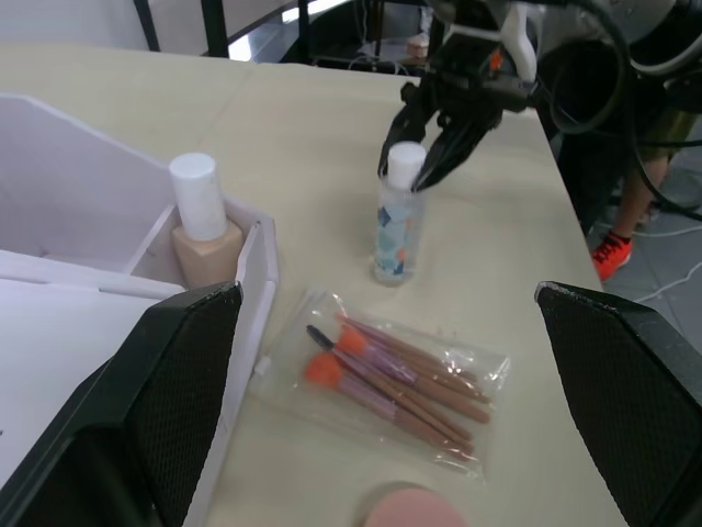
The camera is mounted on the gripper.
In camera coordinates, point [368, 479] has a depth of 8.9 in.
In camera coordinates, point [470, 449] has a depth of 9.4 in.
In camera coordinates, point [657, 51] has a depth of 13.7 in.
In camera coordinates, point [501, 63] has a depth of 10.9 in.
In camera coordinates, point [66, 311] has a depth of 5.8 in.
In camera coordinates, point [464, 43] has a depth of 10.6 in.
